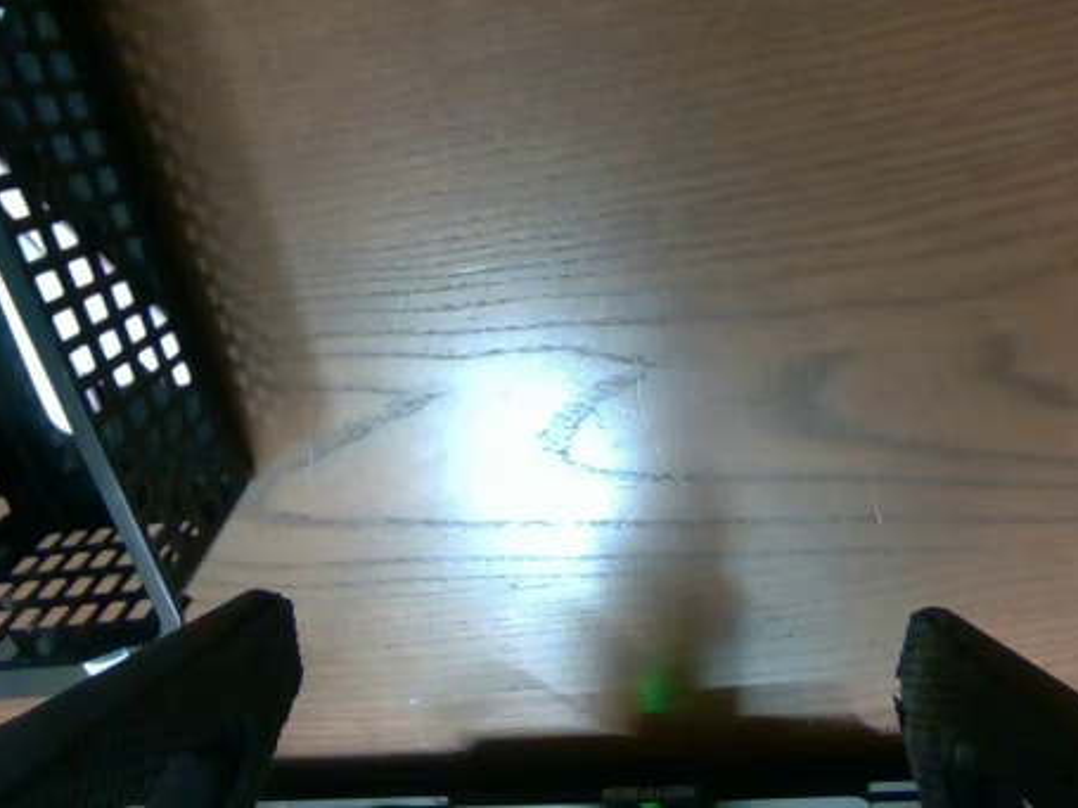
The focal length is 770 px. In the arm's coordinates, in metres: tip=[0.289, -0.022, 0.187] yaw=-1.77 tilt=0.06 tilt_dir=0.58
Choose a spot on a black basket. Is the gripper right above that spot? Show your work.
Black basket: pixel (27, 531)
Going straight down, the gripper lands at: (620, 268)
Offset right in the picture: about -0.253 m
Offset up in the picture: about -0.117 m
Picture right, in the arm's axes = (cos(yaw), sin(yaw)) = (cos(-1.77), sin(-1.77)) = (-0.198, -0.980)
Picture up, in the arm's axes = (-sin(yaw), cos(yaw)) = (0.980, -0.198)
Move = offset right * picture right + offset up * picture up = -0.253 * (-0.198, -0.980) + (-0.117) * (0.980, -0.198) = (-0.065, 0.271) m
Target = tip + move = (0.289, -0.022) + (-0.065, 0.271) = (0.224, 0.249) m
Distance to move = sqrt((-0.065)^2 + 0.271^2) = 0.279 m
Lined up (within 0.02 m)? 0.279 >= 0.02, so no
